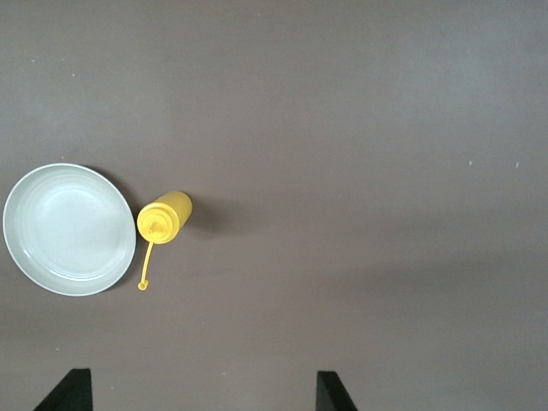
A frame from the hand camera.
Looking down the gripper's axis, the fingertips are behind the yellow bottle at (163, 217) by 0.26 meters.
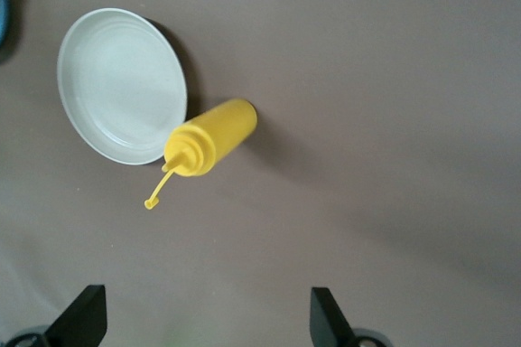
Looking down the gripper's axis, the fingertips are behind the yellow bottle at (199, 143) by 0.14 meters.
